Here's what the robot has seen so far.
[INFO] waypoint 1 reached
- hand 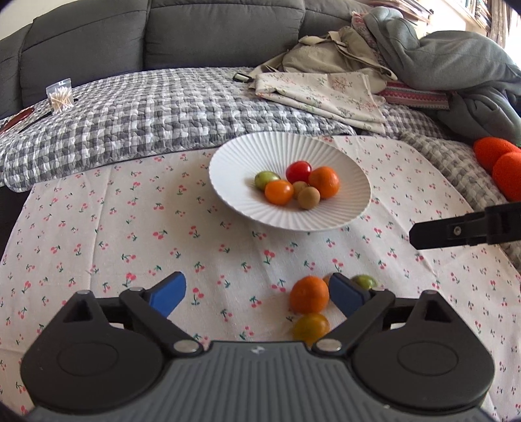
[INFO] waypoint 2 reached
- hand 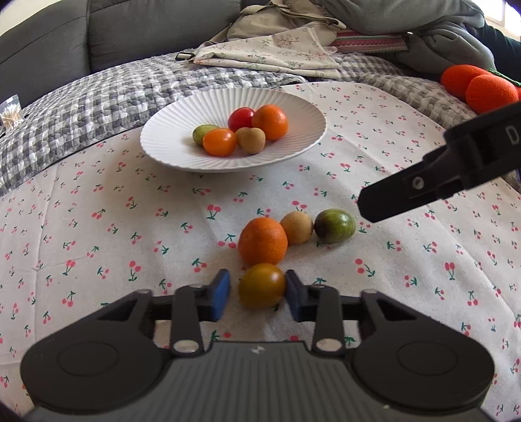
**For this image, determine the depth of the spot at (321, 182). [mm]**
237

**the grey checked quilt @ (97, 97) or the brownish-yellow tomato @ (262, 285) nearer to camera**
brownish-yellow tomato

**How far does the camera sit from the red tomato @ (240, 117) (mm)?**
270

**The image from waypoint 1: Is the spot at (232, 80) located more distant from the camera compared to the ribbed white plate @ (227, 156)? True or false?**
True

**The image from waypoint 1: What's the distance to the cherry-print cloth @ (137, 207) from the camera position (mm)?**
292

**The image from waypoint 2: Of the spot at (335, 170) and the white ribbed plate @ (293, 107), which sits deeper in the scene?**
white ribbed plate @ (293, 107)

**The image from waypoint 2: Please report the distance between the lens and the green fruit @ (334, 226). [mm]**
174

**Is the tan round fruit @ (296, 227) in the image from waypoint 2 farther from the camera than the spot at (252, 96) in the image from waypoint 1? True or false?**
False

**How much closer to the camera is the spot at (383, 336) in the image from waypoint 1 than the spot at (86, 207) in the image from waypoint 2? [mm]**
163

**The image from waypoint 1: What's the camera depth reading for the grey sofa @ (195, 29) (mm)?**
624

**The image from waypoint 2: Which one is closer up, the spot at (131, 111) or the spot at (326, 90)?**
spot at (131, 111)

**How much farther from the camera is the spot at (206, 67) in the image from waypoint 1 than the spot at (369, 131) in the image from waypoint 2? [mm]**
394

